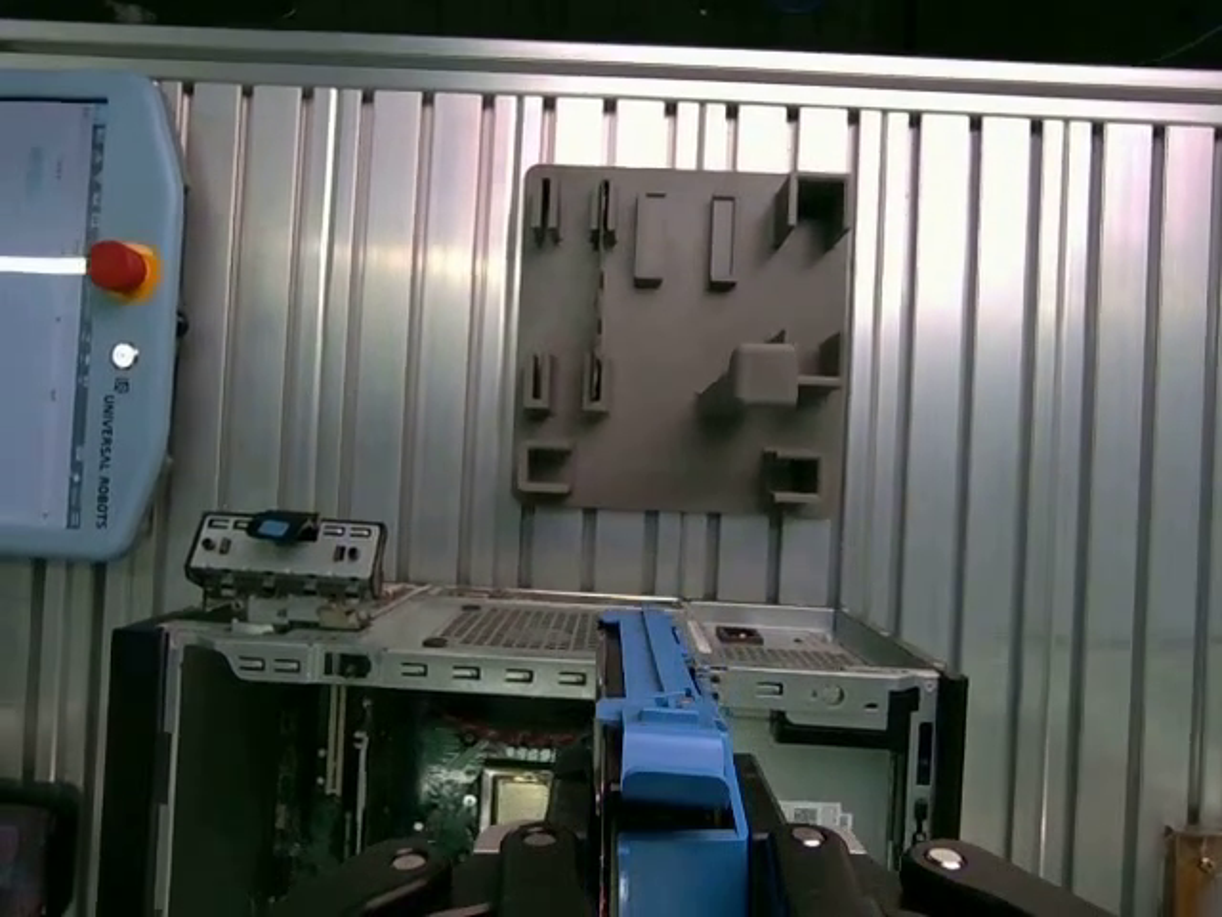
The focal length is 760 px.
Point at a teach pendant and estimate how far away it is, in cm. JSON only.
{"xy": [77, 306], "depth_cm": 44.9}
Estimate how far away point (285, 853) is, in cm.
46.5
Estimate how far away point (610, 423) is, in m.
0.476
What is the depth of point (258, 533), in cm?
34.1
